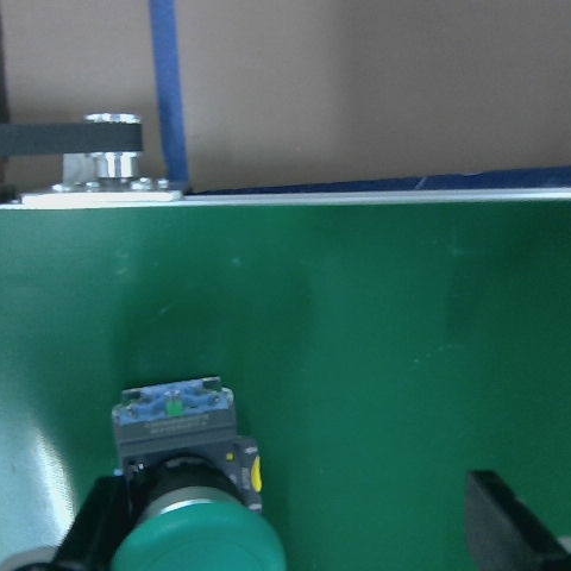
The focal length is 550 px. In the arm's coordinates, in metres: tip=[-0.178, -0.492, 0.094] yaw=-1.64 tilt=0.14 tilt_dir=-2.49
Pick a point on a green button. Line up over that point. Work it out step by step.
Green button: at (217, 535)
Spot straight below the gripper: (277, 438)
Offset right in the image ~ -0.022 m
Offset up in the image ~ 0.005 m (as if seen from straight overhead; perspective puts the point's pixel below the landing spot)
Image right, in the arm's axes = (cos(yaw), sin(yaw)) = (cos(-1.64), sin(-1.64)) = (-0.069, -0.998)
Image up, in the arm's axes = (-sin(yaw), cos(yaw)) = (0.998, -0.069)
Move = offset right * image right + offset up * image up = -0.022 * (-0.069, -0.998) + 0.005 * (0.998, -0.069) = (0.007, 0.022) m
Target = tip + move = (-0.178, -0.492) + (0.007, 0.022) = (-0.171, -0.470) m
Length of the move = sqrt(0.007**2 + 0.022**2) = 0.023 m
Lined up to begin with (within 0.02 m)? 0.023 >= 0.02, so no
